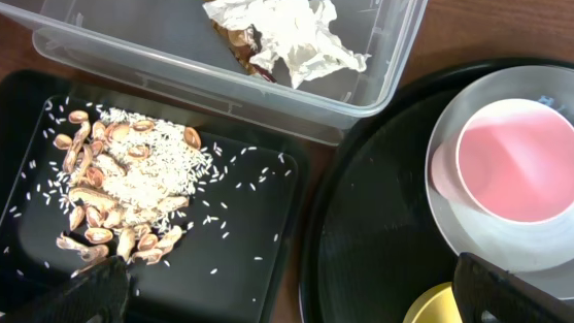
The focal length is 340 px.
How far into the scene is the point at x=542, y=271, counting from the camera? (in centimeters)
Around 27.0 cm.

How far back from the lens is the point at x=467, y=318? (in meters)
Around 0.088 m.

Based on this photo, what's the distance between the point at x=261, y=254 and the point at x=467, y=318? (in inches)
Around 8.4 in.

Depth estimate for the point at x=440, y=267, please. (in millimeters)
Around 278 mm.

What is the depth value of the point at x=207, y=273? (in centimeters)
Around 28.7 cm.

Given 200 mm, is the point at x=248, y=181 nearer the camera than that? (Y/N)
N.

